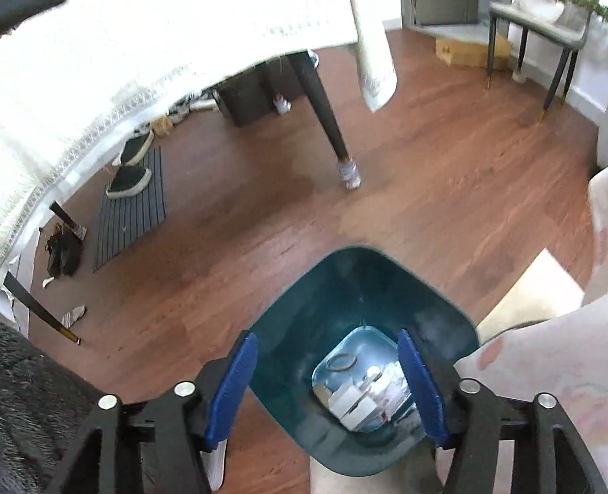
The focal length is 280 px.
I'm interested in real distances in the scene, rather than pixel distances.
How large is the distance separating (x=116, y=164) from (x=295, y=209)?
1.165m

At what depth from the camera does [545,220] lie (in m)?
0.569

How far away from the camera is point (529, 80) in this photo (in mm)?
954

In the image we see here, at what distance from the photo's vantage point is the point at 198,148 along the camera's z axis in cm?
106.9

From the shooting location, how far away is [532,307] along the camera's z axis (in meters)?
0.473

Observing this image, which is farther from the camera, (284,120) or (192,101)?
(192,101)

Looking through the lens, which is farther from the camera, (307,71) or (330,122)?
(330,122)

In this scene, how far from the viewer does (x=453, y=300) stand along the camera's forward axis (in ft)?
1.777

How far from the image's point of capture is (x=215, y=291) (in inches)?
27.17

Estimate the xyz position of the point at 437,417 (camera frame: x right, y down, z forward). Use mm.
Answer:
(37, 48, 62)

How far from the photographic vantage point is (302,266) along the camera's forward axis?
67.0 centimetres

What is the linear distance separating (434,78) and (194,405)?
1416 millimetres

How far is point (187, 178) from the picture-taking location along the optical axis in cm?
97.3

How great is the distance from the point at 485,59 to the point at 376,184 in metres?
1.143

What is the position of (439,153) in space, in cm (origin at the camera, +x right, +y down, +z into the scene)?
(41.5, -29.8, 77.0)

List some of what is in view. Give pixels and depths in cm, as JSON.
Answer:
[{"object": "floor mat", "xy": [130, 222], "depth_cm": 93.8}, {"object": "scraps", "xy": [364, 399], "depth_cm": 42.6}, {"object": "bin", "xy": [328, 289], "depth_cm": 39.9}]

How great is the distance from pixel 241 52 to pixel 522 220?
0.757 meters
